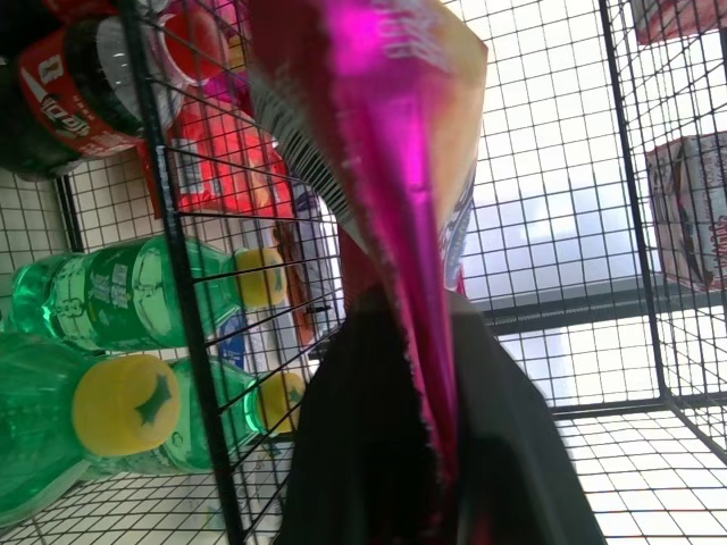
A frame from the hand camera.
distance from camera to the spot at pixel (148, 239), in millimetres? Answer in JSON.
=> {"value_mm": 233}
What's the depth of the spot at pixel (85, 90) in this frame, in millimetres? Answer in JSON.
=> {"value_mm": 211}
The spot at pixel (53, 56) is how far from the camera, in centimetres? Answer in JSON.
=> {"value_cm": 20.7}
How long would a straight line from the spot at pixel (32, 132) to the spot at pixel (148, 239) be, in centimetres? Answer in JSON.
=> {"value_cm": 7.7}
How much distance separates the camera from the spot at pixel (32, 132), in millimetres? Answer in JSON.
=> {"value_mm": 224}
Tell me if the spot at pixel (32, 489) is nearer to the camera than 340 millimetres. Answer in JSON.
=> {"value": true}
